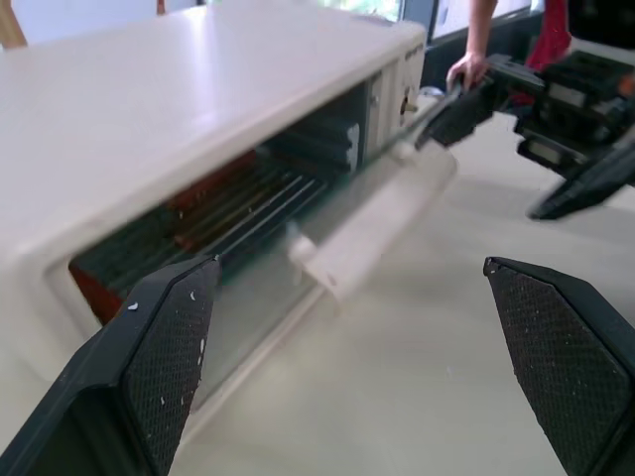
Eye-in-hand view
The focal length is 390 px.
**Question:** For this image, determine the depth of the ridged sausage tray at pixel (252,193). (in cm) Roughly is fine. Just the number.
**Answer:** 36

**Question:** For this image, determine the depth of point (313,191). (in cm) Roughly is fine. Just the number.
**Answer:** 36

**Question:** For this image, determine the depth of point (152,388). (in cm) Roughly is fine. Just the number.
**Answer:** 6

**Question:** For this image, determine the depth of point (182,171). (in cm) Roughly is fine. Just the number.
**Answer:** 16

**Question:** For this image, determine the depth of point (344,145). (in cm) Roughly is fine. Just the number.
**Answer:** 34

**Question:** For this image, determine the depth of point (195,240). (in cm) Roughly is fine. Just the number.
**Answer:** 31

